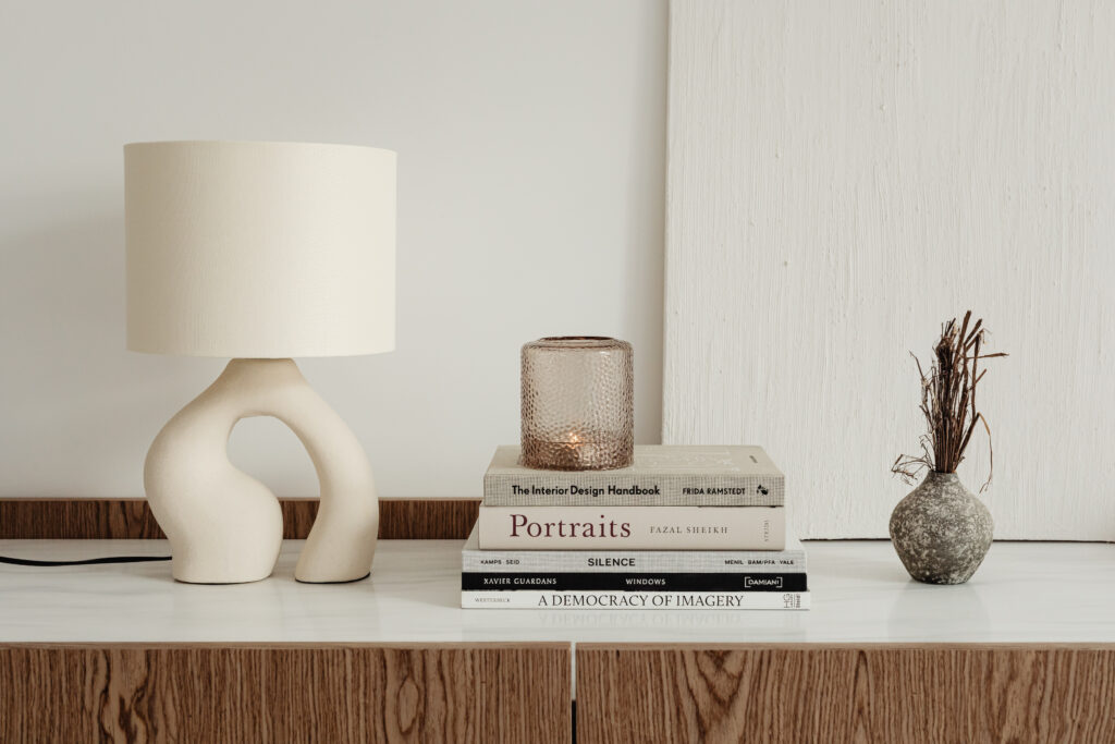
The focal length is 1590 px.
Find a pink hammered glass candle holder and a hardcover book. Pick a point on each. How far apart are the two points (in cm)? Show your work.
Pink hammered glass candle holder: at (577, 403), depth ≈ 131.3 cm
Hardcover book: at (635, 600), depth ≈ 125.0 cm
Offset across the image ≈ 16.0 cm
Depth offset = 131.3 - 125.0 = 6.3 cm
Straight-line distance = √(offset across the image² + depth offset²) = √(16.0² + 6.3²) = 17.2 cm
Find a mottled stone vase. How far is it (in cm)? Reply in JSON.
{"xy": [941, 529], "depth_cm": 130.4}
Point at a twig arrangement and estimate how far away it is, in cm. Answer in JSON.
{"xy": [948, 402], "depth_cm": 131.6}
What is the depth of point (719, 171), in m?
1.471
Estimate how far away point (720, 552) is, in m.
1.256
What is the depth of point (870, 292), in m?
1.479
